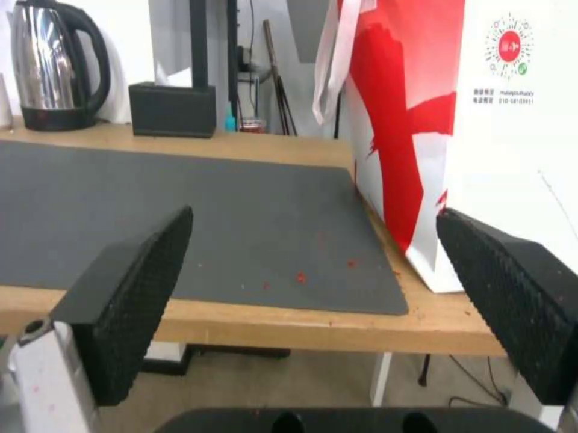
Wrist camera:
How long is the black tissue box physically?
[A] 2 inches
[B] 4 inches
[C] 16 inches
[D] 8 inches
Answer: D
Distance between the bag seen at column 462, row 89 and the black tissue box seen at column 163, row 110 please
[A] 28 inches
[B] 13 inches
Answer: A
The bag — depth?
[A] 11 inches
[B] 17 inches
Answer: A
